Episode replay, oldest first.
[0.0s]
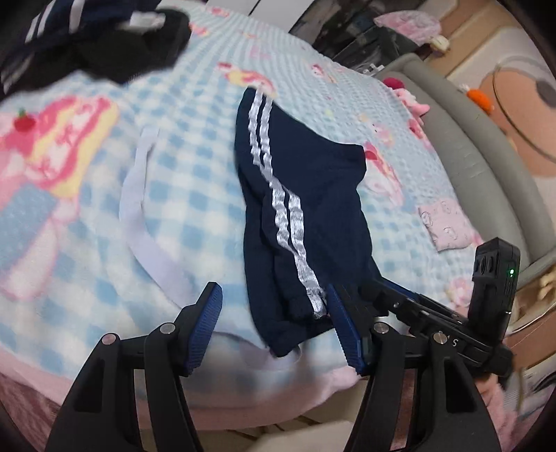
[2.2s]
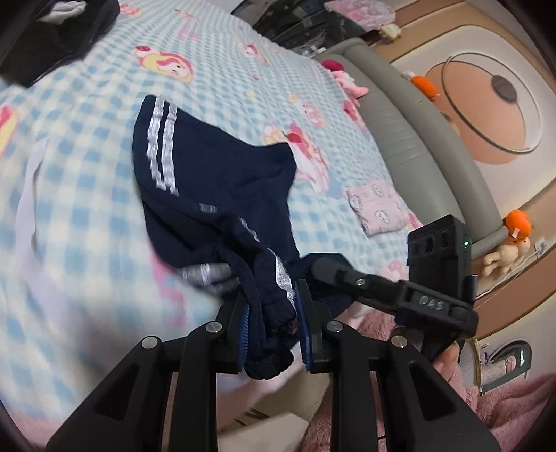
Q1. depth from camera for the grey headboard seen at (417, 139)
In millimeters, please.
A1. 794 millimeters

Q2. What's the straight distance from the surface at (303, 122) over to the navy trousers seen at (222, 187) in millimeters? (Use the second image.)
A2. 443 millimeters

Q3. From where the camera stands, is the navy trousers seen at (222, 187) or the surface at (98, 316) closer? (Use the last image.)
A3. The surface at (98, 316)

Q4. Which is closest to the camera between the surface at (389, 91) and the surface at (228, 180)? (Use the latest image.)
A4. The surface at (228, 180)

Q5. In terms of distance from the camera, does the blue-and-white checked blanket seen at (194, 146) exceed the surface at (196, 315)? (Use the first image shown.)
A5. Yes

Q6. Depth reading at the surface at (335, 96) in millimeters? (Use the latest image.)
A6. 797 millimeters

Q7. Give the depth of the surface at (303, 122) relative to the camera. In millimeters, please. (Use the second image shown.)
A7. 533 millimeters

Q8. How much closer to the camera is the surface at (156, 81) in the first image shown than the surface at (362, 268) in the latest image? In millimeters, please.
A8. 168 millimeters

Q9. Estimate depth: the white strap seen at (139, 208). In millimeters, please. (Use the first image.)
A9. 123 millimeters

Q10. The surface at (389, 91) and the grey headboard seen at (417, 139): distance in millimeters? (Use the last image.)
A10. 343 millimeters

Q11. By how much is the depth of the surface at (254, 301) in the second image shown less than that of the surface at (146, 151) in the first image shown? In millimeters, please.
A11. 41 millimeters

